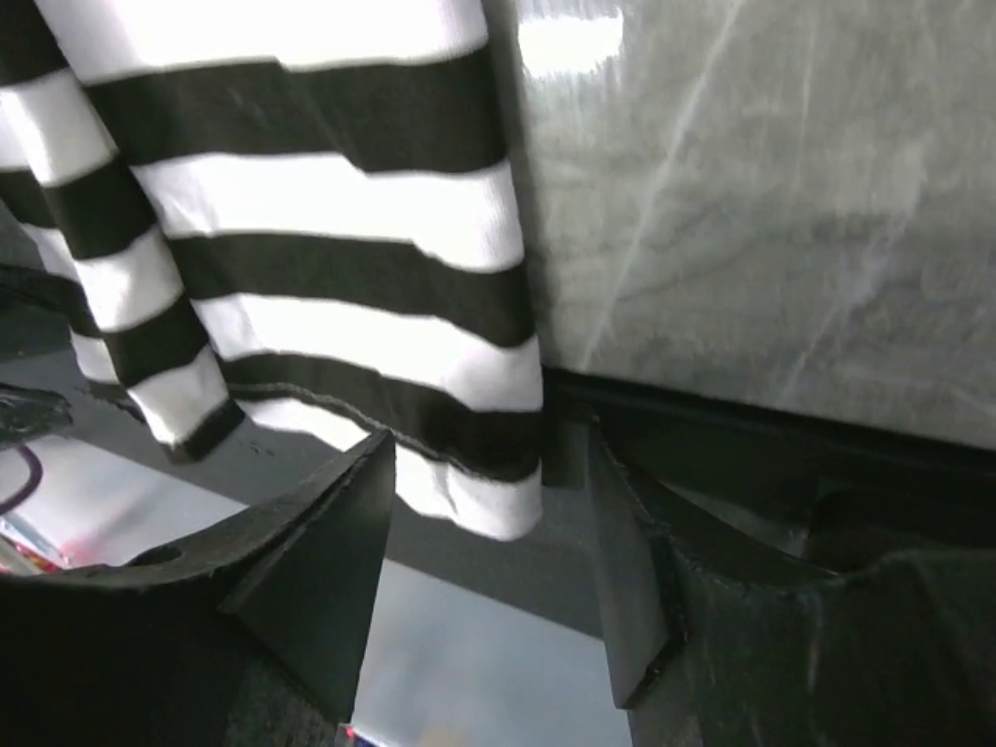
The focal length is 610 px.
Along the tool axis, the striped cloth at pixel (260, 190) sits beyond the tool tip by 0.039 metres.
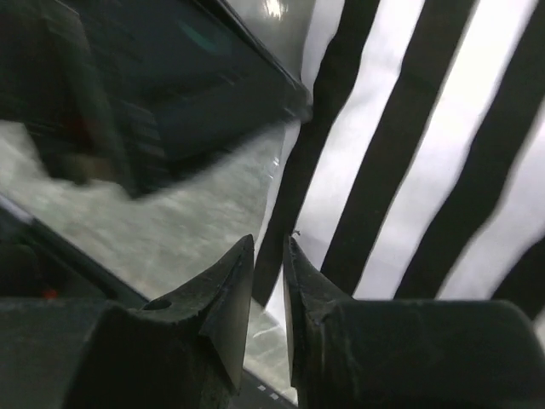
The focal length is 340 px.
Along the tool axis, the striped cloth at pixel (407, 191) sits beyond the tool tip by 0.030 metres.
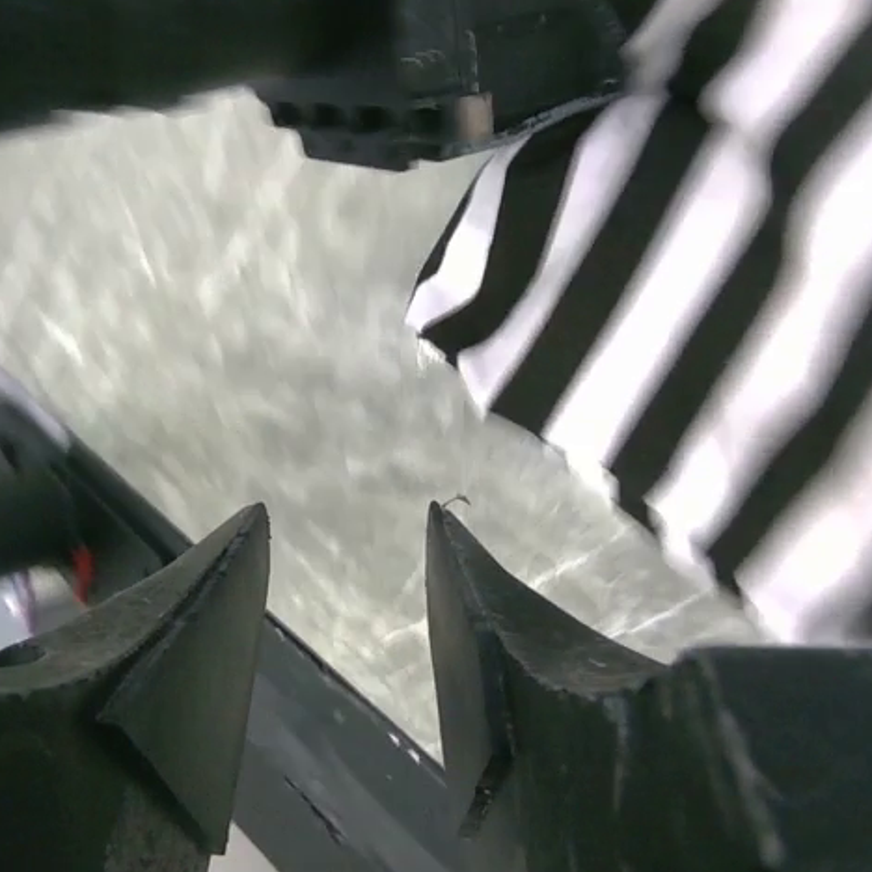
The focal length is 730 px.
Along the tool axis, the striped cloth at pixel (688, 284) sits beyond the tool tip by 0.084 metres.
